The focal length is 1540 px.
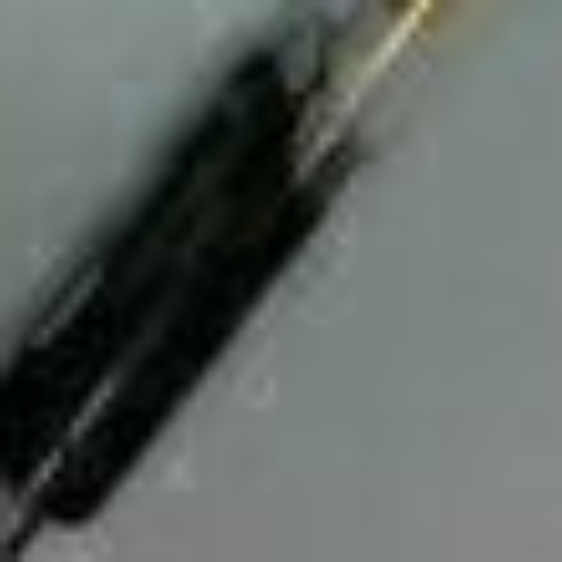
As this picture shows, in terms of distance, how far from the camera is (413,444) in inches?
6.28

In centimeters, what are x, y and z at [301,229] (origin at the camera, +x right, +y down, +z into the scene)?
(0.2, -0.5, 14.0)

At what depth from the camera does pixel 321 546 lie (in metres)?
0.165

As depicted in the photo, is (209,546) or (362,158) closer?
(362,158)

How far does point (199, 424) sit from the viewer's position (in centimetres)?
16.0

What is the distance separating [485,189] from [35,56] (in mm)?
45

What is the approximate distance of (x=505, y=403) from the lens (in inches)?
6.19

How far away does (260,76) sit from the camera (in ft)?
0.459

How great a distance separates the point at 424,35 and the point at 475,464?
0.049 metres

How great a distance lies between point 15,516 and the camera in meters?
0.154

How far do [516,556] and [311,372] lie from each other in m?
0.030

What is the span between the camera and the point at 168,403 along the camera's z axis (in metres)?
0.149

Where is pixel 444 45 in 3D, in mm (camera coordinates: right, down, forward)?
(14, -20, 134)

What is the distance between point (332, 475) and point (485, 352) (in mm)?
21

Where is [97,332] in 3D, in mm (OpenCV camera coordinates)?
(-18, 5, 149)

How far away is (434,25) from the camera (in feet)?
0.434

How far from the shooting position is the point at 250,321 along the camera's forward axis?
15.5 centimetres

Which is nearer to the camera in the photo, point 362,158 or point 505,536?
point 362,158

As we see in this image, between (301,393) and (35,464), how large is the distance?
0.091ft

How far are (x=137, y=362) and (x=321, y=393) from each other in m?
0.021
